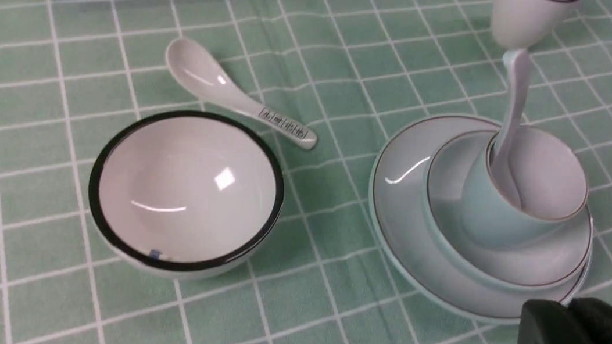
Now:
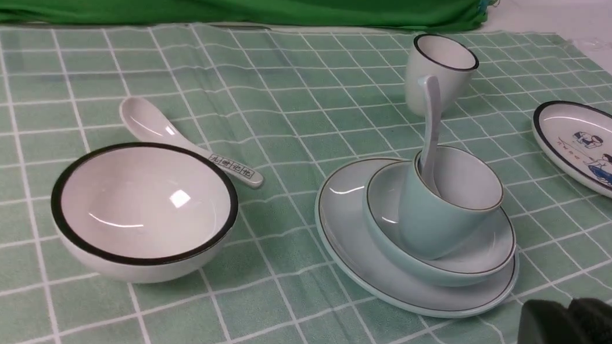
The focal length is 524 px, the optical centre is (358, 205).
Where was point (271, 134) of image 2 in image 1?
[330, 78]
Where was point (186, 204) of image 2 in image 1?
[230, 187]
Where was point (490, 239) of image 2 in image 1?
[563, 233]
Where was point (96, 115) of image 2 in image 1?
[143, 53]
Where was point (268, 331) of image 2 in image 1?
[309, 326]
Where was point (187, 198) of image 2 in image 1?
[231, 180]
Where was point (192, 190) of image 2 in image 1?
[237, 170]
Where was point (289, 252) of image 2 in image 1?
[338, 232]
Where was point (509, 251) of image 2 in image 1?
[581, 257]
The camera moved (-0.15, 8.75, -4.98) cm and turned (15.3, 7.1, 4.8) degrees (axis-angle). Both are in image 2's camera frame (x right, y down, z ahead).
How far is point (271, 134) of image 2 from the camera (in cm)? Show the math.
In image 1: (330, 78)
Lens distortion: small
With the camera's turn undone = (330, 78) rotated by (-15.3, -7.1, -4.8) degrees = (261, 225)
Parallax in y = 225 - 134 = 91 px
Pixels from centre = 225 - 205 = 20 px
Depth = (focal length · move down - pixels from centre · move ahead) / parallax = (524 · 8.75 - 20 · (-4.98)) / 91 = (4585 - (-99.6)) / 91 = 4684.6 / 91 = 51.5 cm
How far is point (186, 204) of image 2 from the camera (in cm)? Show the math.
In image 1: (230, 187)
Lens distortion: small
With the camera's turn undone = (230, 187) rotated by (-15.3, -7.1, -4.8) degrees = (158, 346)
Parallax in y = 346 - 204 = 142 px
Pixels from centre = 346 - 205 = 141 px
Depth = (focal length · move down - pixels from centre · move ahead) / parallax = (524 · 8.75 - 141 · (-4.98)) / 142 = (4585 - (-702.18)) / 142 = 5287.18 / 142 = 37.2 cm
